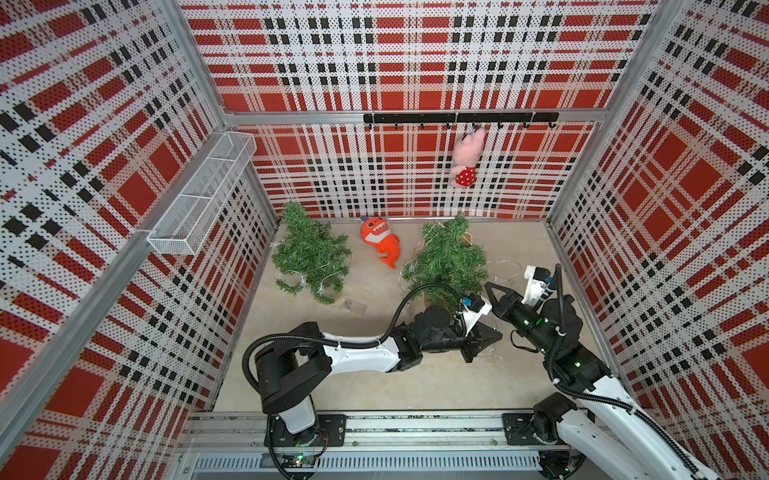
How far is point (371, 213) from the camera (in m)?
1.28
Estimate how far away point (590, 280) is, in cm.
104.1
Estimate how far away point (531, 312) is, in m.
0.63
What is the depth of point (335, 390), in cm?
82.0
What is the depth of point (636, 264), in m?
0.83
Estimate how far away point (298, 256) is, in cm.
80.6
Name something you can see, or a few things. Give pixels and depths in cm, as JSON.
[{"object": "green christmas tree wooden base", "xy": [313, 257], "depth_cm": 77.6}, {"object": "red plush monster toy", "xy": [377, 232], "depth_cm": 108.8}, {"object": "pink plush pig toy", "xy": [468, 151], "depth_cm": 94.3}]
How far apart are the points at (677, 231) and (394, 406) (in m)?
0.84
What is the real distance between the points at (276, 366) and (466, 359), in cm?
39.3
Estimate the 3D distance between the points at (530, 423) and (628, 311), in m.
0.45
